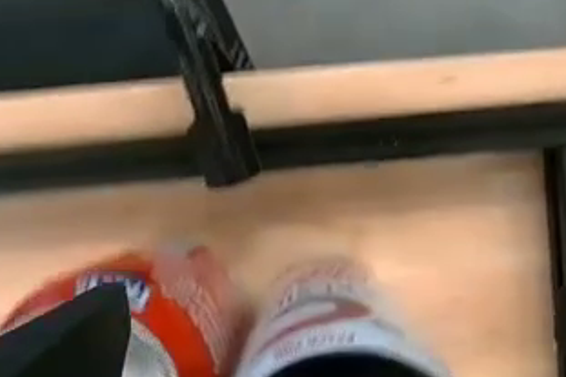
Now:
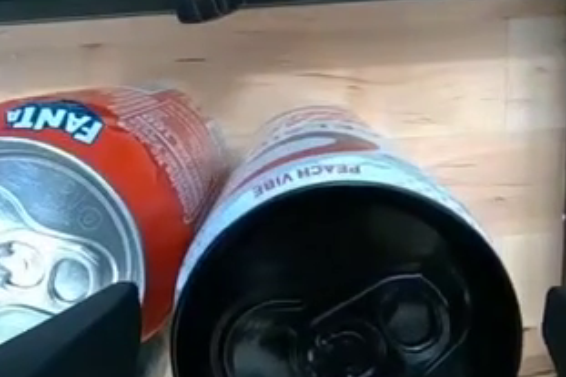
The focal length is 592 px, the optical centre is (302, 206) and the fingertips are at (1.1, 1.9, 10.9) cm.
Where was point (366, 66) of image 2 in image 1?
[367, 217]
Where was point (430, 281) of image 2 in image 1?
out of view
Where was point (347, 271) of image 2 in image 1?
out of view
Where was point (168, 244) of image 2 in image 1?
out of view
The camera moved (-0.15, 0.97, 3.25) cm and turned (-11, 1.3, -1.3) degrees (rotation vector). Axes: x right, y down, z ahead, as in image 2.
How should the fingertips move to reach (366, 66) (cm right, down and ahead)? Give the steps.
Match in image 1: (367, 217)
Lens distortion: small
With the camera's turn undone = (367, 217) rotated by (11, -1.3, 1.3) degrees = (355, 104)
Shift in y = 104 - 66 = 38 px
Pixels from centre = 104 - 206 = -102 px
Depth = (focal length * move down - pixels from centre * move ahead) / shift = (592 * 0.97 - (-102) * 3.25) / 38 = (574.24 - (-331.5)) / 38 = 905.74 / 38 = 23.8 cm
Right of the camera = (x - centre x) * depth / focal length = (366 - 302) * 23.8 / 592 = 2.6 cm
Down from the camera = (y - centre y) * depth / focal length = (66 - 206) * 23.8 / 592 = -5.6 cm
Offset = (right, down, depth) - fingertips = (2.6, -5.6, 23.8) - (1.1, 1.9, 10.9) = (1.5, -7.5, 12.9) cm
Between the fingers? no
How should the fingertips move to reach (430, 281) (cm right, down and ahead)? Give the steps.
Match in image 1: out of view, so can't triangulate
Estimated depth: about 9.0 cm
Right of the camera = (x - centre x) * depth / focal length = (430 - 302) * 9.0 / 592 = 1.9 cm
Down from the camera = (y - centre y) * depth / focal length = (281 - 206) * 9.0 / 592 = 1.1 cm
Offset = (right, down, depth) - fingertips = (1.9, 1.1, 9.0) - (1.1, 1.9, 10.9) = (0.8, -0.8, -1.9) cm
Between the fingers? maybe
